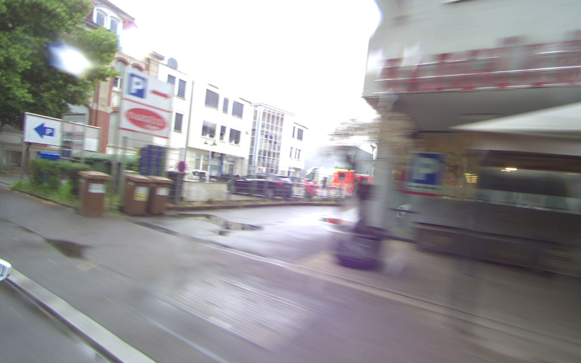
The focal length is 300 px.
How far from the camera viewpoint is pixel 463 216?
709cm

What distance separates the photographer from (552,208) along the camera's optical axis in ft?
22.1

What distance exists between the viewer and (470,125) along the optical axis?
2.99 metres

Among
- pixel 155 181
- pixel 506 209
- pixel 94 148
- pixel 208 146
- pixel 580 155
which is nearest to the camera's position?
pixel 580 155

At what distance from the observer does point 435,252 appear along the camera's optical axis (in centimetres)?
723

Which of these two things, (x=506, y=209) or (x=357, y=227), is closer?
(x=357, y=227)

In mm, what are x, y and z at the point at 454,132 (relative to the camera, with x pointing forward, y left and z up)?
(7790, -4258, 1431)

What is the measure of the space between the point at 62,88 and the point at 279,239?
47.1 ft

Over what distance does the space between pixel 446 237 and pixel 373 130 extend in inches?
137

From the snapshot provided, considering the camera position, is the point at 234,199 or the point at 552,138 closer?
the point at 552,138

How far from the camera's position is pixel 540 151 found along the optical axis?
2.90 meters

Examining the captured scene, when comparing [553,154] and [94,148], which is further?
[94,148]

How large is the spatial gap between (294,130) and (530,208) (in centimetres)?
4166

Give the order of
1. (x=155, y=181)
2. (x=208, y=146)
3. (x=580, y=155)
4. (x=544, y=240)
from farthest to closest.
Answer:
(x=208, y=146) → (x=155, y=181) → (x=544, y=240) → (x=580, y=155)

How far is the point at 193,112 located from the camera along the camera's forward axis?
3015cm

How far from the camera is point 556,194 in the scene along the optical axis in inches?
273

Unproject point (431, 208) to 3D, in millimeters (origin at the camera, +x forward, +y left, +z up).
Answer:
(7639, -3575, -470)

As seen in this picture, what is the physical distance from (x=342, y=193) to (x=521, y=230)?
16808 mm

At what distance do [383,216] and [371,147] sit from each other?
1665 millimetres

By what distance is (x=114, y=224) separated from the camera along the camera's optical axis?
6.80 meters

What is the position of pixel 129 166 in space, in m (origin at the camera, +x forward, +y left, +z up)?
(9.91, 5.37, 0.75)

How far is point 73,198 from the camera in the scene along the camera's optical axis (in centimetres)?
855

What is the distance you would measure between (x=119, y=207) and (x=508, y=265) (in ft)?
32.2
